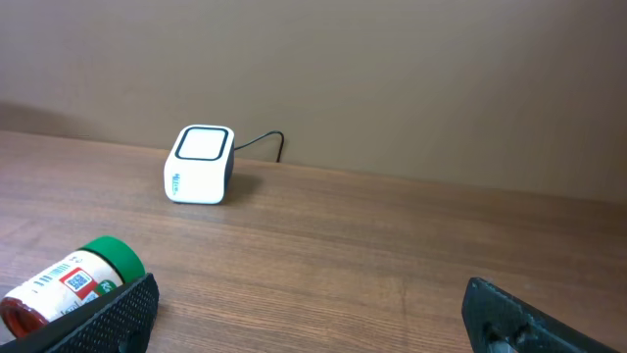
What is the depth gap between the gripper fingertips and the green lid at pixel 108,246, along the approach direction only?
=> 16.1 cm
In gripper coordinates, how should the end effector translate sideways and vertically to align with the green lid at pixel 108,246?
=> Left: 18.5 cm, down: 10.6 cm
